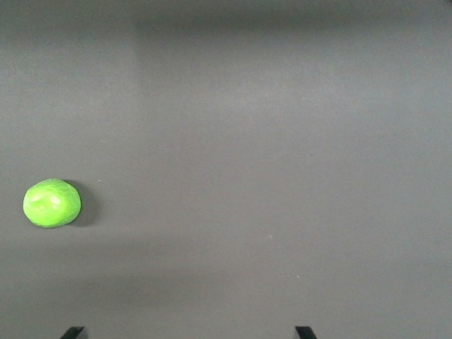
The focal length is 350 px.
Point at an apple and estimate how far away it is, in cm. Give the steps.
Location: (52, 202)
Endpoints: (52, 178), (52, 227)
Size in pixels = 227 − 178 = 49 px
Actual size ≈ 7.4 cm
Distance = focal length × actual size / size in pixels = 350 × 7.4 / 49 = 52.9 cm
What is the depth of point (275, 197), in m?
0.565
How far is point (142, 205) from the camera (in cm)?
56.9
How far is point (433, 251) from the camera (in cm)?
58.3
